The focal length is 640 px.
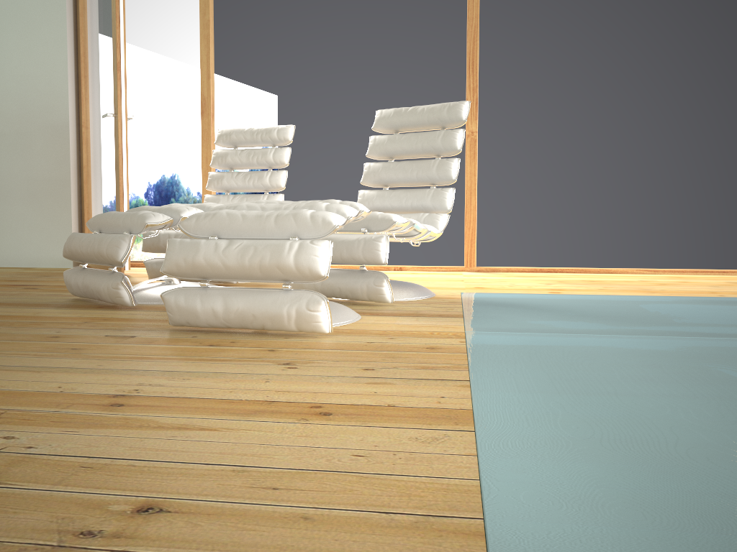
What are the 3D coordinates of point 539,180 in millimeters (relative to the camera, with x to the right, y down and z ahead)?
(1155, -520, 4310)

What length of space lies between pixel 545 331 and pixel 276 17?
10.9 feet

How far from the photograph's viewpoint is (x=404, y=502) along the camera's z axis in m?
0.83

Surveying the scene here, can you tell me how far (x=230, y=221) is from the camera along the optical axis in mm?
2100

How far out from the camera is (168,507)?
0.81 metres

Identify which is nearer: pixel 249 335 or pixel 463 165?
pixel 249 335

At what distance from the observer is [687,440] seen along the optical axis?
1062mm

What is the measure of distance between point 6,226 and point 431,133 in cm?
333

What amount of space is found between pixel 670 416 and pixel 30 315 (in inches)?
86.0

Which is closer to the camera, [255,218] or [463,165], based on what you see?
[255,218]

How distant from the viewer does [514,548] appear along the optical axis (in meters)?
0.71

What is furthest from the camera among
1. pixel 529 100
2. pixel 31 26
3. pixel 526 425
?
pixel 31 26

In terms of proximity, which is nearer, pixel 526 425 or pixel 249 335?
pixel 526 425

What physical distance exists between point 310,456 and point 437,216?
7.16 feet

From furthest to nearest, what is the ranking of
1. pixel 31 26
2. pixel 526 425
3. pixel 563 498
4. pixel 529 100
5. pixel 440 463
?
pixel 31 26 > pixel 529 100 > pixel 526 425 > pixel 440 463 > pixel 563 498

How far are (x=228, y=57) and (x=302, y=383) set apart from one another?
12.0ft

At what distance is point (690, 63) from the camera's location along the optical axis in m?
4.14

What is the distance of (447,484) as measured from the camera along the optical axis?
89cm

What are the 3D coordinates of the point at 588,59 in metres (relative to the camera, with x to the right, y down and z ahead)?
(1.46, -1.31, 4.22)

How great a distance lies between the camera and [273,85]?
4.51 metres

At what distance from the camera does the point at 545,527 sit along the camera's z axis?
0.76 meters

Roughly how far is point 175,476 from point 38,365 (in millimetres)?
873

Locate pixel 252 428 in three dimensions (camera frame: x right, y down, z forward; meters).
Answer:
(-0.20, 0.30, 1.12)
